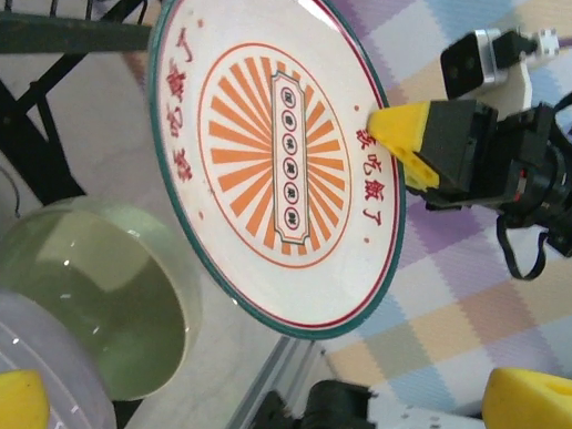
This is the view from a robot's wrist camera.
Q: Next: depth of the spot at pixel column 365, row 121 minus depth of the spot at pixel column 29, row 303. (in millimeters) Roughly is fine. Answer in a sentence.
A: The front-to-back separation from the spot at pixel column 29, row 303 back to the spot at pixel column 365, row 121 is 95 mm.
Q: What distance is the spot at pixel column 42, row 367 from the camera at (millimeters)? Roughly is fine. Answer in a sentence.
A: The spot at pixel column 42, row 367 has a depth from the camera of 174 mm.
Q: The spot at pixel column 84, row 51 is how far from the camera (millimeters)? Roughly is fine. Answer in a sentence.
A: The z-distance from the camera to the spot at pixel column 84, row 51 is 187 mm.
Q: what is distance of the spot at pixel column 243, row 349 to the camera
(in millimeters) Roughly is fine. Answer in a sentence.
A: The spot at pixel column 243, row 349 lies at roughly 594 mm from the camera.
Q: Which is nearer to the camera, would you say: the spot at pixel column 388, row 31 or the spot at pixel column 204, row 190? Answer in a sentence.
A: Comparing the spot at pixel column 388, row 31 and the spot at pixel column 204, row 190, the smaller distance from the camera belongs to the spot at pixel column 204, row 190.
